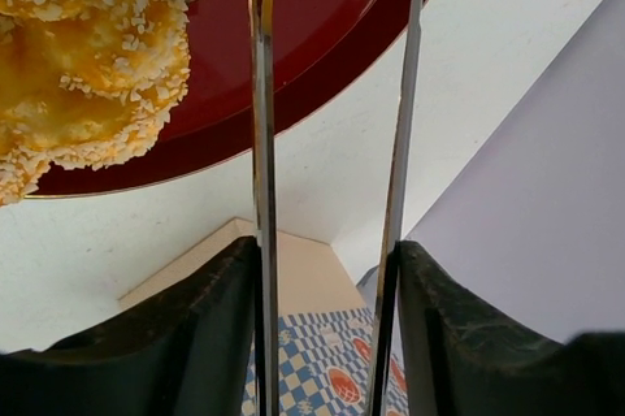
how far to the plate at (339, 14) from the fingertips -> Distance is 7.9 inches.
